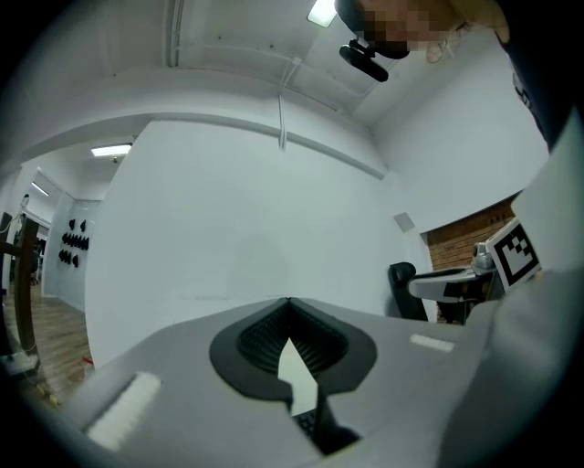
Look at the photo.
**Question:** So which is further, the surface at (336,133) or the surface at (209,279)?
**Answer:** The farther one is the surface at (336,133).

**Question:** From this vantage point, how far off is the surface at (302,228)?
**Answer:** About 770 mm from the camera.

**Question:** What depth does the camera see the surface at (216,287) at?
**Answer:** Looks like 520 mm.

**Question:** Estimate the true distance between the surface at (209,279) and the surface at (245,134).
**Answer:** I'd say 942 mm.

**Question:** what depth is the surface at (165,239) at
**Answer:** Maybe 486 mm.

